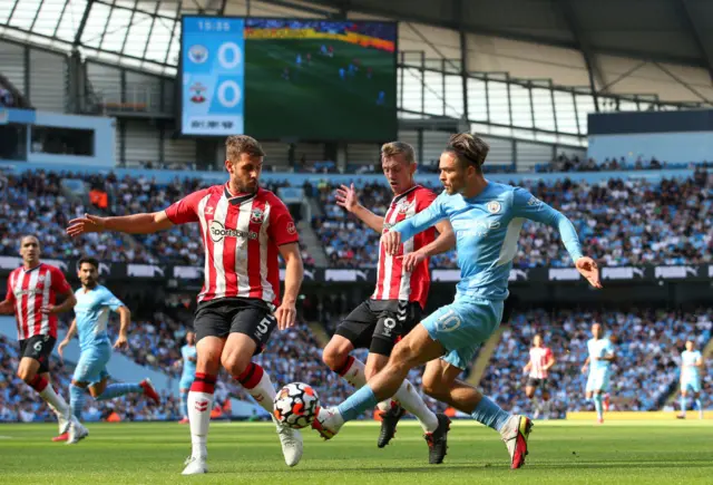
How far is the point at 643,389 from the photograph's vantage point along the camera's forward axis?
45375 millimetres

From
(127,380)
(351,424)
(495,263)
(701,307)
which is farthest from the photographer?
(701,307)

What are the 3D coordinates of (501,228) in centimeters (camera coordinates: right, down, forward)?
(114, -11, 971)

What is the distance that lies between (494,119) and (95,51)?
20.8m

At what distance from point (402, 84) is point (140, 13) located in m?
13.9

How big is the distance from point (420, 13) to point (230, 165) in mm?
53929

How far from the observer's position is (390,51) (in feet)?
186

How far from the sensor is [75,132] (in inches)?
2263

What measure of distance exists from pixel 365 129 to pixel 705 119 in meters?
16.4

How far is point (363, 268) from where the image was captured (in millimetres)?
51688

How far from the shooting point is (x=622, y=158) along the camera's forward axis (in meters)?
59.0

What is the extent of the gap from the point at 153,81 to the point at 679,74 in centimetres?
2643

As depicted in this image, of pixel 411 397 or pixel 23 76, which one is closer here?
pixel 411 397

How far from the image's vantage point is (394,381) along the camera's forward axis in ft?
30.5

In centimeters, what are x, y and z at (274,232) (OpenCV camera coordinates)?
(-66, -8, 1005)

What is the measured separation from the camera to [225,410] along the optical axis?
42.2m

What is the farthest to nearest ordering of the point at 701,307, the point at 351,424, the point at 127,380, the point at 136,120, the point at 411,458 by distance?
the point at 136,120 → the point at 701,307 → the point at 127,380 → the point at 351,424 → the point at 411,458

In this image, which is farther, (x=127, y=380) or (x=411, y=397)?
(x=127, y=380)

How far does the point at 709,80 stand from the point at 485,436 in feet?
152

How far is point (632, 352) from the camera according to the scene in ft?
156

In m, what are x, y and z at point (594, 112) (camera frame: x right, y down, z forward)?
(12.12, -6.64, 63.16)

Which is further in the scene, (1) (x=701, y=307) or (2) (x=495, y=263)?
(1) (x=701, y=307)

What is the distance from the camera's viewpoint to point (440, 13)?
62281mm
